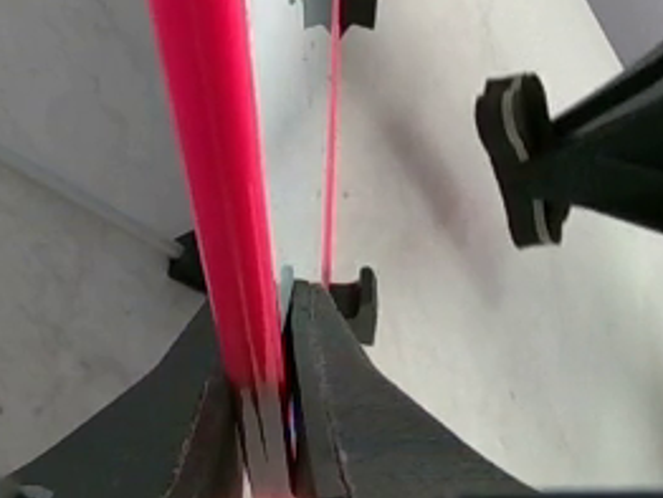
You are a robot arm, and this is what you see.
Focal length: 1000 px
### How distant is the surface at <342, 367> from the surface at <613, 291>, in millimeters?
499 mm.

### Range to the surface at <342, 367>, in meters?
0.109 m.

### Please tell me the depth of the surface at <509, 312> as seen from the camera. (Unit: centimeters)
46.4 cm.

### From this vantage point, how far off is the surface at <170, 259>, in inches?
11.5 in.

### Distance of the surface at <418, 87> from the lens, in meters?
0.470 m.

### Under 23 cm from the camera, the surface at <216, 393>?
Yes.

